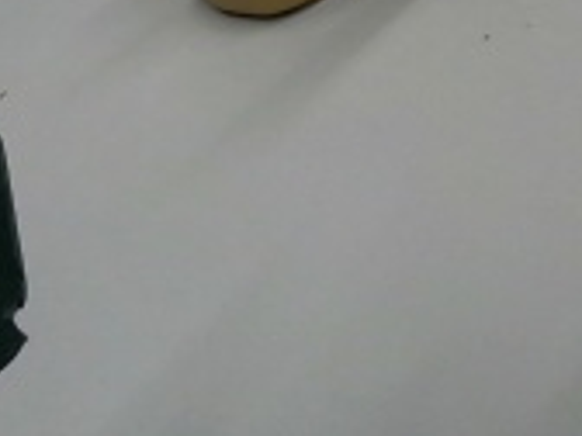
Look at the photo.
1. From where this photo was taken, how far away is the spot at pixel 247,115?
Along the camera's viewing axis, the spot at pixel 247,115 is 23.8 cm out.
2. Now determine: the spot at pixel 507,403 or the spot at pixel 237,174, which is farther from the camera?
Between the spot at pixel 507,403 and the spot at pixel 237,174, the one lying at greater depth is the spot at pixel 237,174.
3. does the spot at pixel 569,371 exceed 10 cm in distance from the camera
yes
